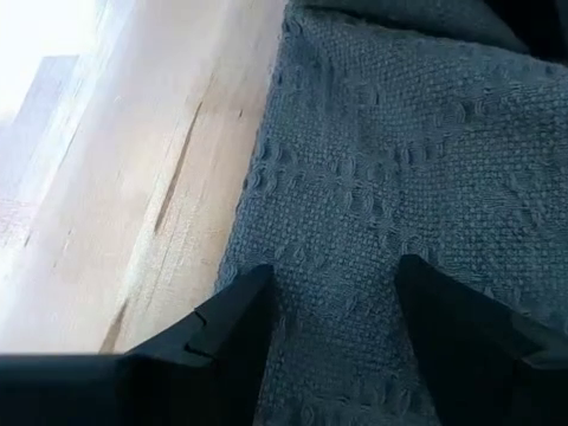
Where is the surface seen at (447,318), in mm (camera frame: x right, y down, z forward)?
(34, 22, 76)

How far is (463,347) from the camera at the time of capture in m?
0.071

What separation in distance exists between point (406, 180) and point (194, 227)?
0.063 meters

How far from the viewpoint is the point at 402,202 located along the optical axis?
10.2cm

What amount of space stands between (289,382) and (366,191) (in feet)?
0.175

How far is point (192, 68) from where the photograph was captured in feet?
0.446

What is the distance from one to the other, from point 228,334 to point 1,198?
0.111m

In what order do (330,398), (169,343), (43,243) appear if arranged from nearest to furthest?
(169,343), (330,398), (43,243)

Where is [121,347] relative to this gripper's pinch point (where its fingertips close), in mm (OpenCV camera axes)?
(-62, 18, 1)

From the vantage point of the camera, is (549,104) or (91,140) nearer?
(549,104)

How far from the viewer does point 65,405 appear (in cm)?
3.5

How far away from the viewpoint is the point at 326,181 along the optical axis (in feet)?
0.349

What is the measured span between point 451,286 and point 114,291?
0.307ft

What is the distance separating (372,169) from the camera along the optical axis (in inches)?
4.18

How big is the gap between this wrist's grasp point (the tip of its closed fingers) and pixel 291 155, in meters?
0.039

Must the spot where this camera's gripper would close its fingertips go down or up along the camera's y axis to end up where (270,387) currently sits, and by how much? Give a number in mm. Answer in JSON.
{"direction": "down", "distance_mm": 23}

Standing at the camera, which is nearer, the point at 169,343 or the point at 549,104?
the point at 169,343

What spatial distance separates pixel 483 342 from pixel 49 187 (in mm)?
134

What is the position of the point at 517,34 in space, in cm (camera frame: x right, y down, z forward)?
(6.7, -5.1, 10.6)

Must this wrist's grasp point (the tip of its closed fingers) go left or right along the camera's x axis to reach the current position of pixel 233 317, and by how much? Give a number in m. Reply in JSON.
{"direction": "left", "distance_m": 0.026}

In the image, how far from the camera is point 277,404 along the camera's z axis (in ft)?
0.310

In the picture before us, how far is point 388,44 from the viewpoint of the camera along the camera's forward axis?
0.368 ft

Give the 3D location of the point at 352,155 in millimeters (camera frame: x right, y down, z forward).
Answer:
(20, -16, 108)

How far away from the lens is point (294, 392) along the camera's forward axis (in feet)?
0.307

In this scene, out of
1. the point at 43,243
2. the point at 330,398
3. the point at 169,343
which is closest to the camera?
the point at 169,343

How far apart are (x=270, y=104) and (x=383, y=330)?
0.072 m

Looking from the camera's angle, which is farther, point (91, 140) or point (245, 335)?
point (91, 140)
